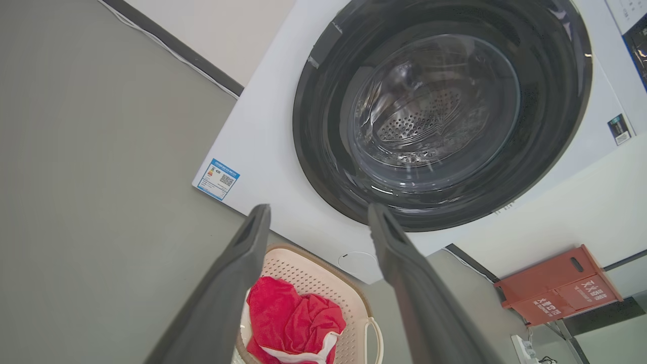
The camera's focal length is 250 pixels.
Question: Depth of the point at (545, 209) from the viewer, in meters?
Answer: 1.316 meters

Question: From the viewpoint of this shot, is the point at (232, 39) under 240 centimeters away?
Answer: yes

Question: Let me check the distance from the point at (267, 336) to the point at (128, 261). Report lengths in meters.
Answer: 0.316 meters

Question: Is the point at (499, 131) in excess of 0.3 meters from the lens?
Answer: yes

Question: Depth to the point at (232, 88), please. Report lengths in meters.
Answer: 1.152 meters

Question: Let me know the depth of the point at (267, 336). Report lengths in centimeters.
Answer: 51.1 centimeters

